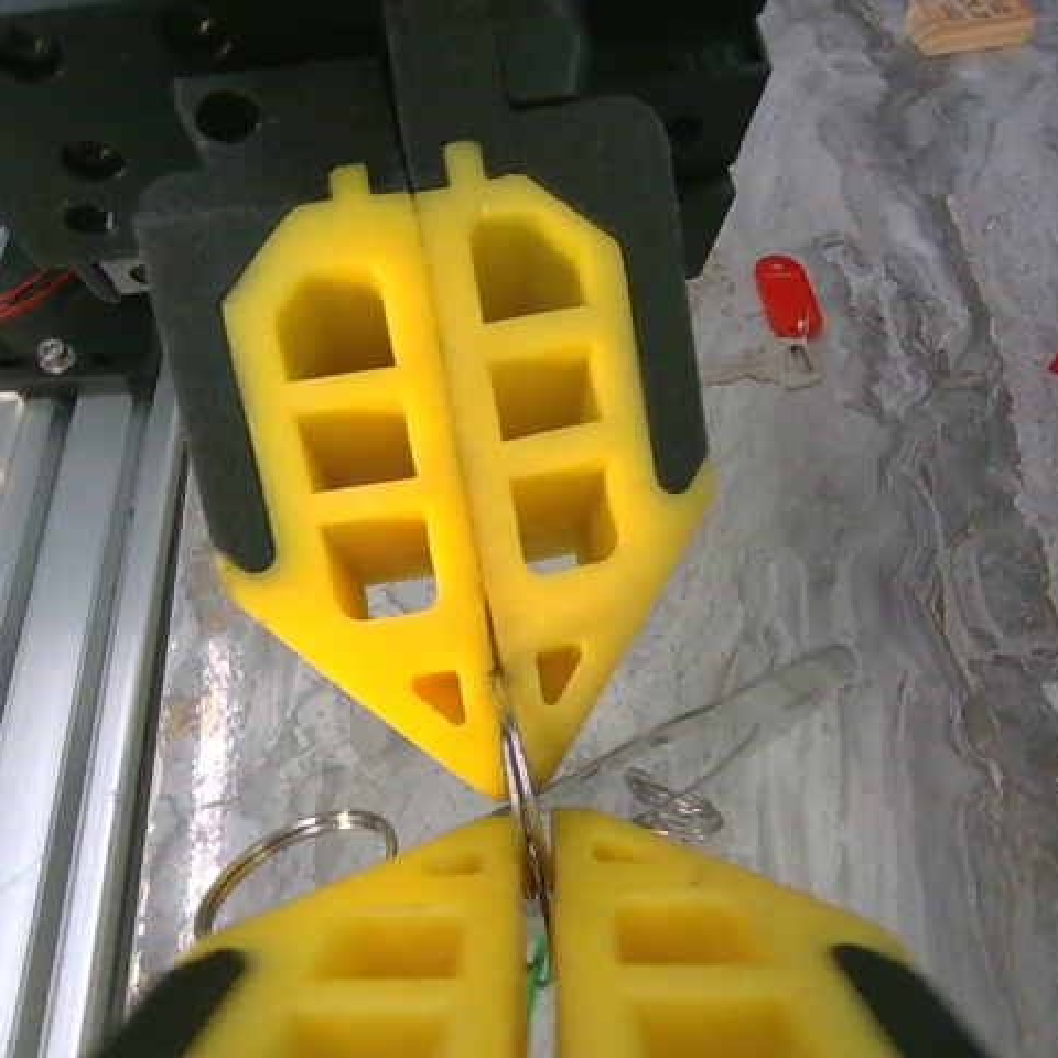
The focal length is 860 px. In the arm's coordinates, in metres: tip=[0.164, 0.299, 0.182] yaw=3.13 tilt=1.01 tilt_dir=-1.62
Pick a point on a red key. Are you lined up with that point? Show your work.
Red key: at (785, 298)
Going straight down, the gripper lands at: (509, 989)
Error right in the image ≈ 0.117 m
Error up in the image ≈ 0.255 m
Image right, in the arm's axes = (cos(yaw), sin(yaw)) = (cos(3.13), sin(3.13)) = (-1.000, 0.012)
Image up, in the arm's axes = (-sin(yaw), cos(yaw)) = (-0.012, -1.000)
Move = error right * image right + error up * image up = 0.117 * (-1.000, 0.012) + 0.255 * (-0.012, -1.000) = (-0.120, -0.254) m
Target = tip + move = (0.164, 0.299) + (-0.120, -0.254) = (0.044, 0.045) m
Distance to move = sqrt((-0.120)^2 + (-0.254)^2) = 0.281 m
Lined up (within 0.02 m)? 0.281 >= 0.02, so no
